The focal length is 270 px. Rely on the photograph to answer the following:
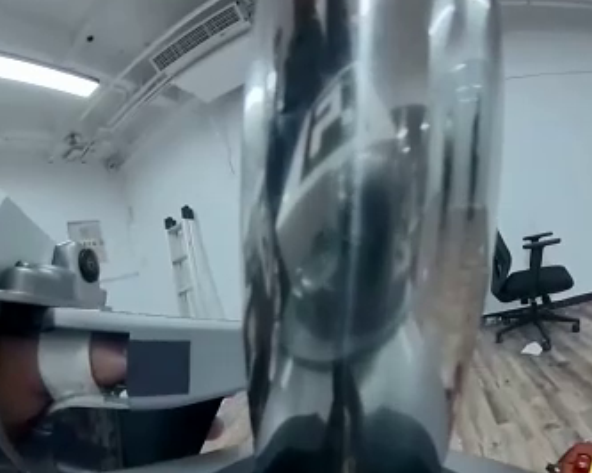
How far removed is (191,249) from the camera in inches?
113.27

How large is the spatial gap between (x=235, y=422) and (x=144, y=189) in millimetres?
2978

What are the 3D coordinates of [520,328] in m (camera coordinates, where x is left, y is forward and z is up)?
(-1.837, 1.656, -0.672)

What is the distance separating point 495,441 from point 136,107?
12.875 ft

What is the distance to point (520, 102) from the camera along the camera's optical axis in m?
1.893

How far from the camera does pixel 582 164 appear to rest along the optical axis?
1650 mm

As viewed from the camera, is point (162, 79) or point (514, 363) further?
point (162, 79)

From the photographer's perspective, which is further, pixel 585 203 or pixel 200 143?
pixel 200 143

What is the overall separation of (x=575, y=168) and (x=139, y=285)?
4.951 meters

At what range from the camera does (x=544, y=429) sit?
0.651 meters

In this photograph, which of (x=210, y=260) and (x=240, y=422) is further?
(x=210, y=260)

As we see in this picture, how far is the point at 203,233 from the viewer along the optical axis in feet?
9.998

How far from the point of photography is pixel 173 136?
10.463 feet

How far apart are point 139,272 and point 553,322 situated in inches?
180.80

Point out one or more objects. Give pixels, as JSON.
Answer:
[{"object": "chrome wand", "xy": [361, 219]}]

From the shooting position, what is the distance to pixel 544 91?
1.793 metres

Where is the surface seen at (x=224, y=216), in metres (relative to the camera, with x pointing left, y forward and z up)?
(0.752, 2.938, 0.227)

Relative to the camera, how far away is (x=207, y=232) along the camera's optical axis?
302.6 cm
